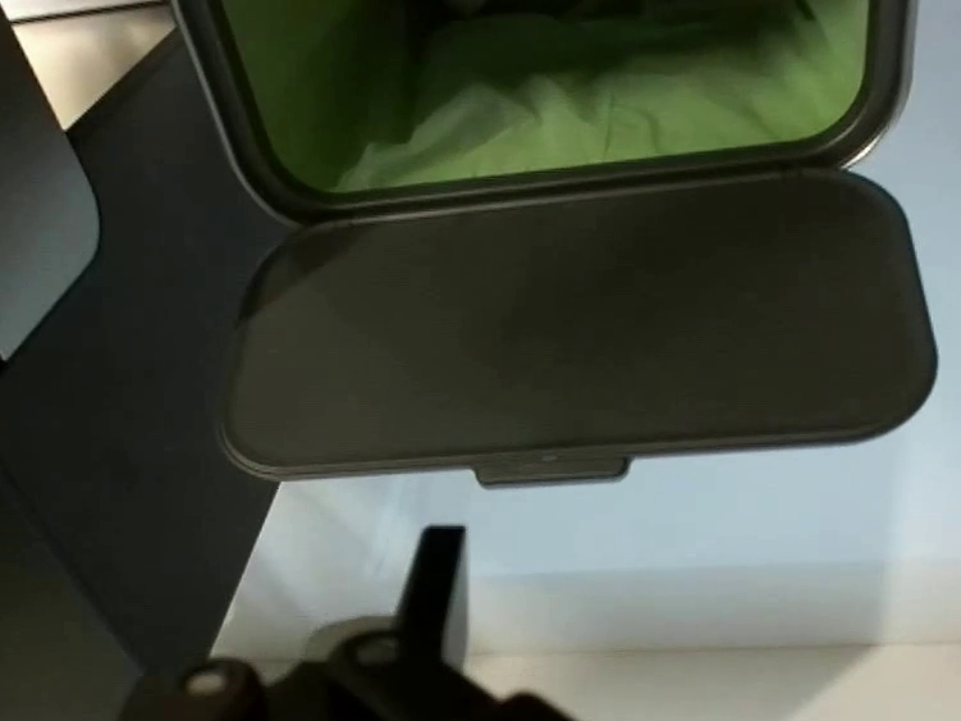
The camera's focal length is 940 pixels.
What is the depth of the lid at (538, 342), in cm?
30.9
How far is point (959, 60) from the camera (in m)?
0.505
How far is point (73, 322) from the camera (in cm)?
36.1
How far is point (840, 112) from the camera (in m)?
0.335
